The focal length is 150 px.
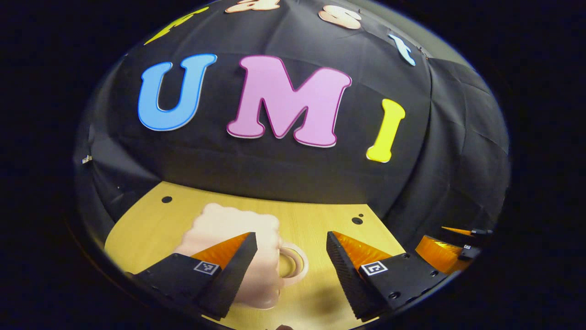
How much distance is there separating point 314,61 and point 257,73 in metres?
0.190

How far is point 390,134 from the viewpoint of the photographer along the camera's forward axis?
510 mm

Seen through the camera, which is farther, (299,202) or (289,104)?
(299,202)

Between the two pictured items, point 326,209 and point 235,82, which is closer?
point 235,82

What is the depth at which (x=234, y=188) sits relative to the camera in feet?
1.784

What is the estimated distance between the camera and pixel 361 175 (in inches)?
23.04

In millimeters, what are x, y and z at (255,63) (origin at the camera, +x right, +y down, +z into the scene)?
(-112, -364, 328)

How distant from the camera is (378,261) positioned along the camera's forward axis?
67 mm

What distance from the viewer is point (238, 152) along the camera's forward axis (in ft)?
1.532

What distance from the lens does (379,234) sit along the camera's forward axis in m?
0.497

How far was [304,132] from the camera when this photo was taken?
46.1cm

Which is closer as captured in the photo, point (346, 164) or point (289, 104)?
point (289, 104)

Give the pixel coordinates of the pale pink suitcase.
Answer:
(231, 227)

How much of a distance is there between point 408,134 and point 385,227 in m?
0.518

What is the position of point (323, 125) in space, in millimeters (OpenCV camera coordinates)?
(105, -159, 456)

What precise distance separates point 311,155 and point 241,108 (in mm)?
293

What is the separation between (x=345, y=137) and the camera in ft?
1.608

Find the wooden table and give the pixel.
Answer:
(151, 220)

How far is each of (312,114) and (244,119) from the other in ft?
0.706
